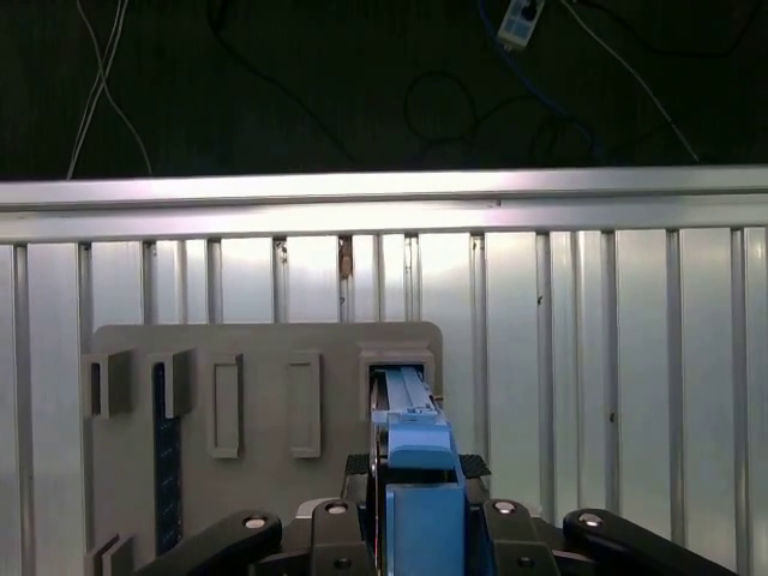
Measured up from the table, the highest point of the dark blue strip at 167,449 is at 0.029 meters.
